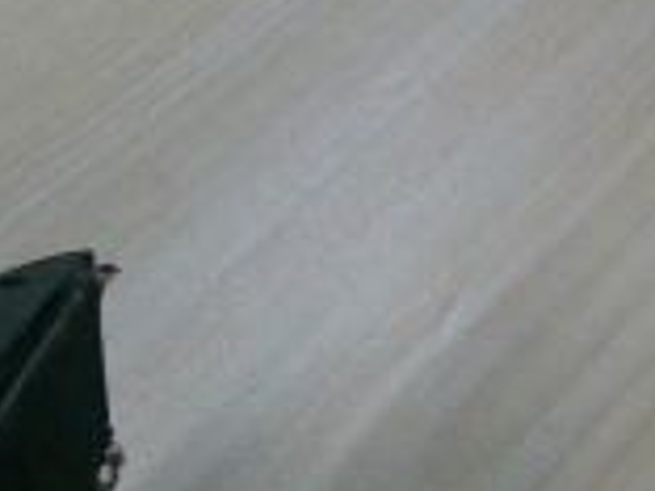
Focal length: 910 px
[INFO] estimated 3D distance, the surface at 388,86 to the surface at 23,115: 0.061 m
[INFO] dist the surface at 136,98 to the surface at 442,413: 0.073 m
[INFO] the surface at 623,396-the surface at 388,86 closer to camera: The surface at 623,396
[INFO] camera depth of the surface at 136,98: 0.153 m
